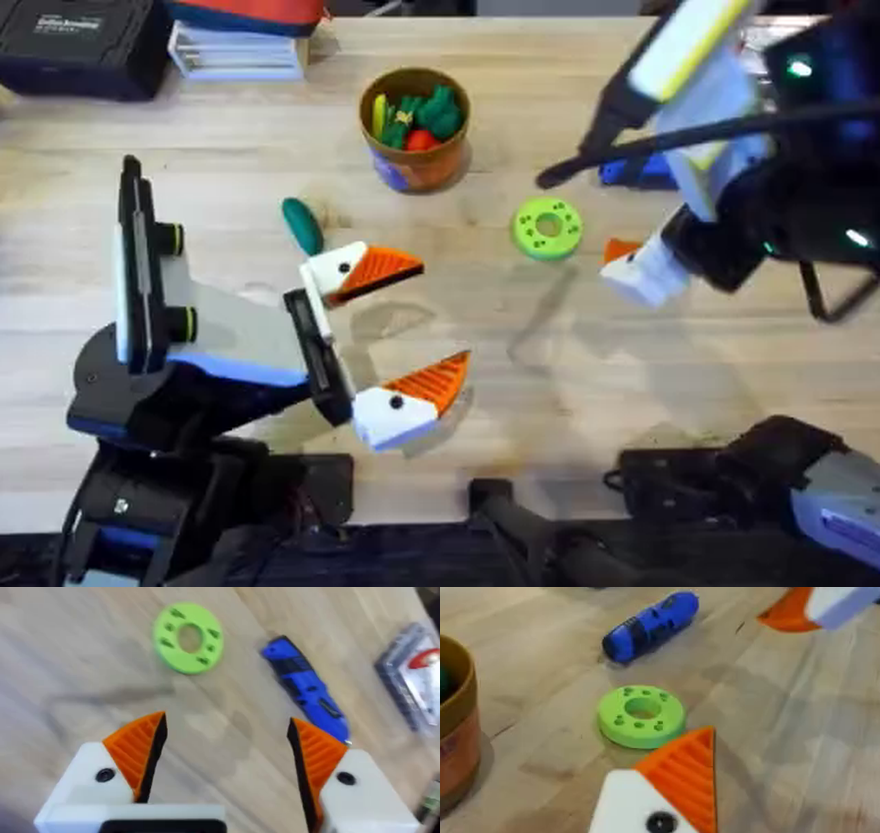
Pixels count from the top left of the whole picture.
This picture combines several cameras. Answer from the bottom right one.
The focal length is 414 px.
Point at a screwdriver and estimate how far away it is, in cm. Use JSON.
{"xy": [649, 626], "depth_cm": 54.2}
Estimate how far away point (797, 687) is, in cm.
55.9
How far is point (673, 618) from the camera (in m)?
0.58
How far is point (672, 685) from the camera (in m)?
0.51
